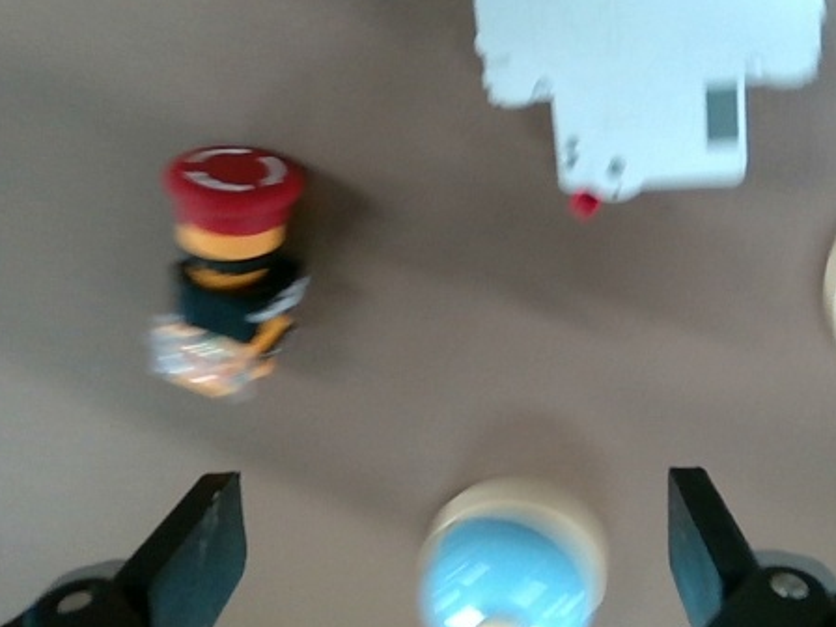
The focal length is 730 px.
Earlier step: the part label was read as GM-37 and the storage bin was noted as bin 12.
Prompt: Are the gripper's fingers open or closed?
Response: The gripper's fingers are open, with a wide gap between them.

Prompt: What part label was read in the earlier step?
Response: The part label was read as GM-37.

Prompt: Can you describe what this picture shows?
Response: A gripper with two dark fingers is over a plain greyish-brown surface that holds a red-topped push button, a white plastic device and a round object with a shiny blue top.

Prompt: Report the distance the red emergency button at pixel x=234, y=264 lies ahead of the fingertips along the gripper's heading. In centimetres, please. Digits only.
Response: 6.0

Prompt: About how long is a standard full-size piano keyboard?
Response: A standard 88-key piano keyboard is about 1.2 metres long.

